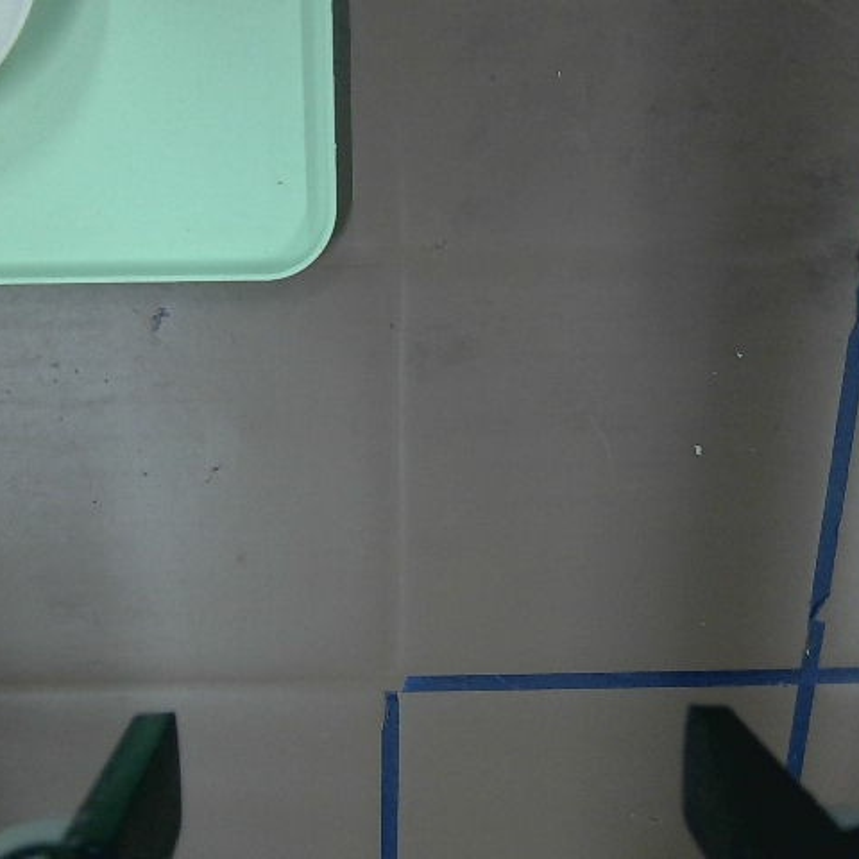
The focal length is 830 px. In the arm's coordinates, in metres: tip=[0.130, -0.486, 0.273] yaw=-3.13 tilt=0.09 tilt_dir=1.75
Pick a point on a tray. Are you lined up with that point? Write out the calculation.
Tray: pixel (149, 142)
Spot straight below the gripper: (383, 442)
Gap right in the picture ≈ -0.106 m
Gap up in the picture ≈ 0.148 m
Picture right, in the arm's axes = (cos(yaw), sin(yaw)) = (cos(-3.13), sin(-3.13)) = (-1.000, -0.012)
Picture up, in the arm's axes = (-sin(yaw), cos(yaw)) = (0.012, -1.000)
Move = gap right * picture right + gap up * picture up = -0.106 * (-1.000, -0.012) + 0.148 * (0.012, -1.000) = (0.108, -0.147) m
Target = tip + move = (0.130, -0.486) + (0.108, -0.147) = (0.238, -0.633) m
Length of the move = sqrt(0.108^2 + (-0.147)^2) = 0.182 m
Lined up (within 0.02 m)? 0.182 >= 0.02, so no
